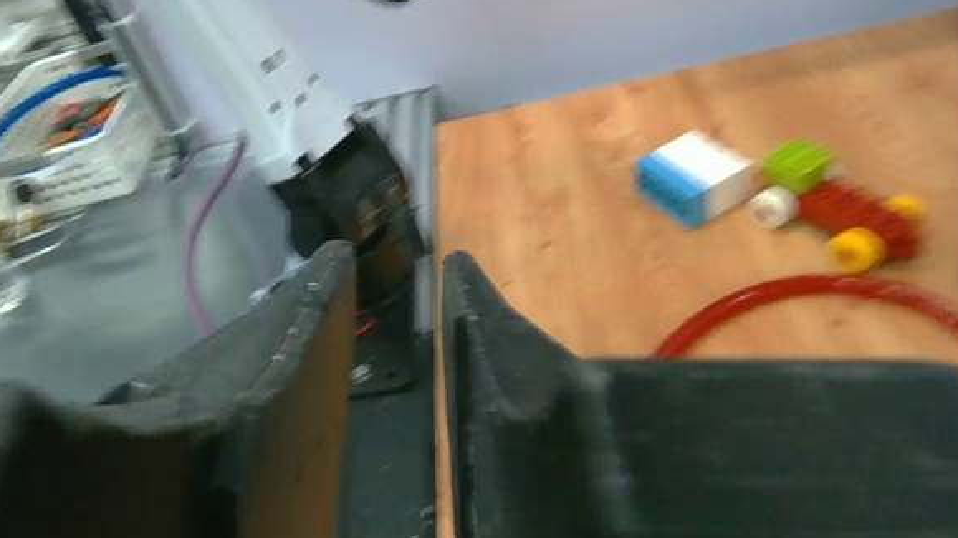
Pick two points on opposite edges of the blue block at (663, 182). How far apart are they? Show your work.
Actual span ≈ 6.5 cm
Endpoints: (637, 163), (706, 215)
Span in pixels = √((706 - 637)² + (215 - 163)²) = 86 px
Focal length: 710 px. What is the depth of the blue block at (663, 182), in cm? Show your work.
Depth = focal length · actual span / span in pixels = 710 · 6.5 / 86 = 53.7 cm
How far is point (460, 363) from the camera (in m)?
0.088
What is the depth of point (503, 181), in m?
0.644
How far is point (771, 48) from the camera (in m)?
0.699
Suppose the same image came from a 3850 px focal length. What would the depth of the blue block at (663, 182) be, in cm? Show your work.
Depth = focal length · actual span / span in pixels = 3850 · 6.5 / 86 = 291.0 cm
